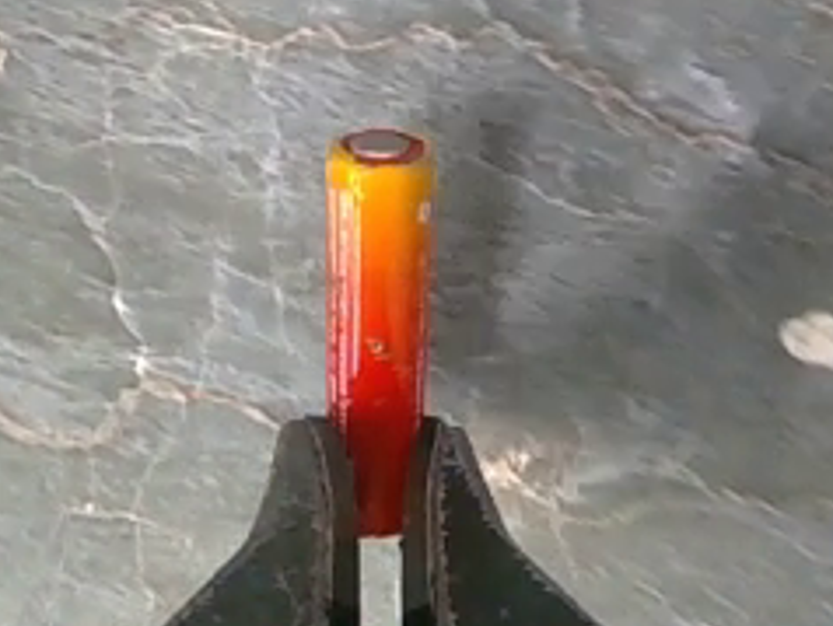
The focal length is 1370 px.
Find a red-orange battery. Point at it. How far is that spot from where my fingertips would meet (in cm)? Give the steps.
Where the fingertips would meet: at (382, 456), depth: about 14.9 cm
Red-orange battery: at (372, 267), depth: about 13.2 cm
Ahead = object depth - fingertip depth = 13.2 - 14.9 = -1.7 cm
Right of the fingertips: about -0.1 cm
Down from the fingertips: about -2.0 cm
Straight-line distance = sqrt(ahead^2 + right^2 + down^2) = sqrt((-1.7)^2 + (-0.1)^2 + (-2.0)^2) = 2.6 cm
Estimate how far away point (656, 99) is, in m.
0.14
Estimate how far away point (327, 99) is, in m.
0.15
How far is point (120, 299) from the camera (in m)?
0.16
